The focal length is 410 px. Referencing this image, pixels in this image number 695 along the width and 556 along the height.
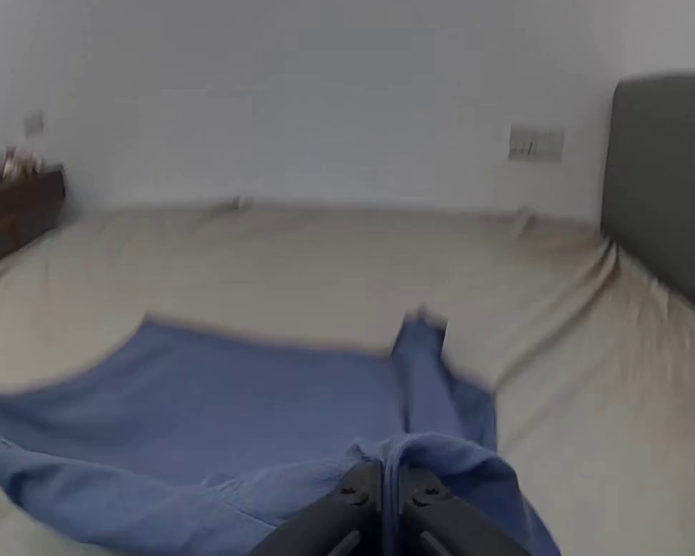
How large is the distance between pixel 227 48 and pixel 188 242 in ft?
2.410

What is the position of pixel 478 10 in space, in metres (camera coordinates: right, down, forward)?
(0.379, -0.833, 1.038)

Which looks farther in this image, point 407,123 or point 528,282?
point 407,123

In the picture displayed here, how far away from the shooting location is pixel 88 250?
3.578ft

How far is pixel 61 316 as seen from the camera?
71.7 cm

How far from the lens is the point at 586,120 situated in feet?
3.535

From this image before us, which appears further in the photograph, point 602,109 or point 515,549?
point 602,109

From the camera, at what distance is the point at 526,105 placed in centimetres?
111.7

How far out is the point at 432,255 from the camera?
3.083 feet

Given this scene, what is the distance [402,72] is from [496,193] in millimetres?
498

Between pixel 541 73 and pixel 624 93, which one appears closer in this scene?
pixel 624 93

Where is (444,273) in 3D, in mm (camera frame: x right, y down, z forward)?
(204, -10, 845)

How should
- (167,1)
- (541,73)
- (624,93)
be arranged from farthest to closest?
(167,1) → (541,73) → (624,93)

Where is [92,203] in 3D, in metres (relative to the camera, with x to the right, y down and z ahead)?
(-1.228, -0.366, 1.705)

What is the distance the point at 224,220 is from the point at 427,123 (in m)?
0.718

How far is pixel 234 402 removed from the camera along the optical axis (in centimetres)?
48.8

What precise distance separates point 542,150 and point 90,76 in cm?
184.3

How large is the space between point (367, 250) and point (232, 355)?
487 millimetres

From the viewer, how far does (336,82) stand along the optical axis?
124.3 cm

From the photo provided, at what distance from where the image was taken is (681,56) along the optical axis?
709 mm

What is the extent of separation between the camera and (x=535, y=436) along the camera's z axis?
0.405m

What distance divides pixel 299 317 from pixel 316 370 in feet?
0.517

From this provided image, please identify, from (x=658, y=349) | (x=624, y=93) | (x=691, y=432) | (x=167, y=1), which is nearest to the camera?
(x=691, y=432)
